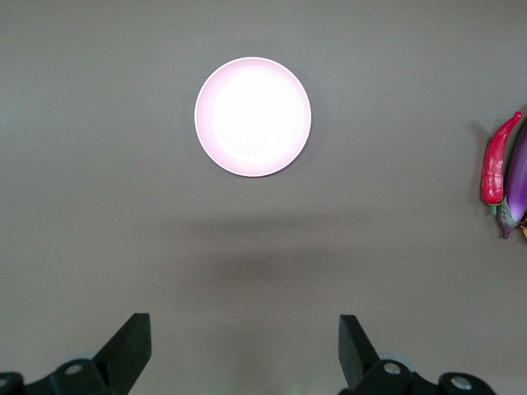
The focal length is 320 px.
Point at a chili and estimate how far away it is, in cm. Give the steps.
Location: (496, 160)
Endpoints: (487, 203), (506, 121)
Apparent size = sqrt((506 - 487)**2 + (203 - 121)**2) = 84 px
Physical size ~ 14.2 cm
Distance from the camera = focal length * physical size / apparent size = 320 * 14.2 / 84 = 54.1 cm
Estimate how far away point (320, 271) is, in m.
0.611
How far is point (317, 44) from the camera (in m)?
0.544
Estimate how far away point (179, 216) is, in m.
0.599
